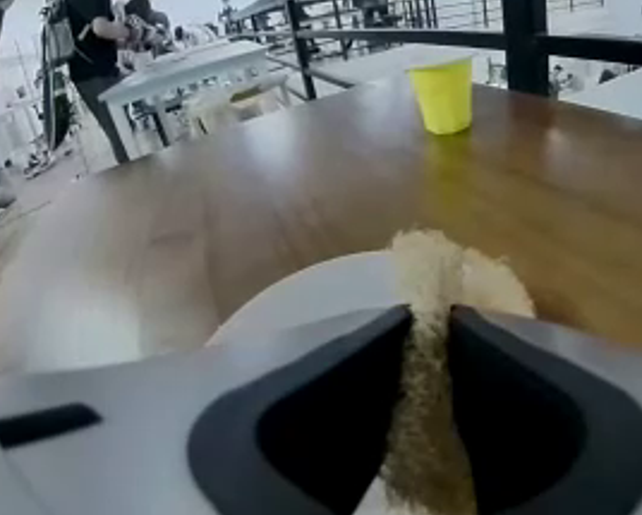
Question: Could you check which is nearer to the camera, the tan scrubbing sponge at (432, 343) or the plate at (298, 303)?
Answer: The tan scrubbing sponge is nearer.

Question: Distance, the plate at (298, 303) to the tan scrubbing sponge at (432, 343)?
Answer: About 0.098 m.

Question: Please identify which of the spot at (252, 135) and the spot at (226, 53) is nearest the camera.
Answer: The spot at (252, 135) is closer.

Question: What distance separates the spot at (614, 120) from the spot at (403, 132)?
Answer: ~0.220 m

Question: From this vantage point, how far off is the spot at (403, 132)?
Answer: Somewhere near 0.360 m.

Question: If you measured straight from the spot at (614, 262) to the spot at (386, 183) with a ruler, what would you get?
Answer: My estimate is 0.181 m.

